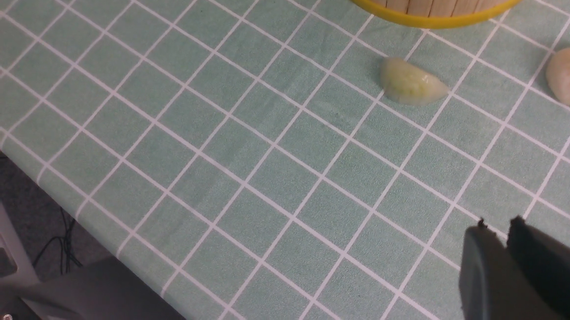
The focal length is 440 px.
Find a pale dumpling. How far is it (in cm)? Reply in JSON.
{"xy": [565, 78], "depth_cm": 34.7}
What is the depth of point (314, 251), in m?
0.337
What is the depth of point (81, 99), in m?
0.387
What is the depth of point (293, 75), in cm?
38.2
